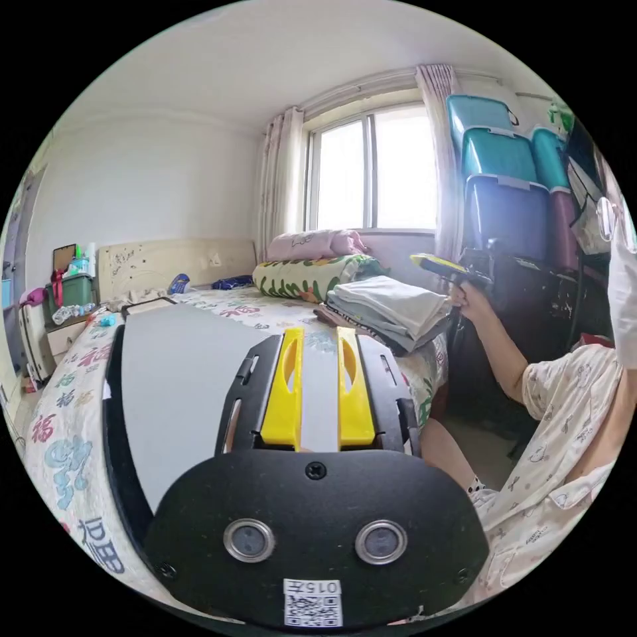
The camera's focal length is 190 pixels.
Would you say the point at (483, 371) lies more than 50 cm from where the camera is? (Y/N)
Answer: Y
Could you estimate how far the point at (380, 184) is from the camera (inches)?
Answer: Around 91.3 in
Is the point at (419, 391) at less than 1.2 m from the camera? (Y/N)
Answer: Y
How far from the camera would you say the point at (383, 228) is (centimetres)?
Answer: Around 228.1 cm
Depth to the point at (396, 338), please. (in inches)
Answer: Around 33.1 in
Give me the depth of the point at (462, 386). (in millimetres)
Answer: Around 1184 mm
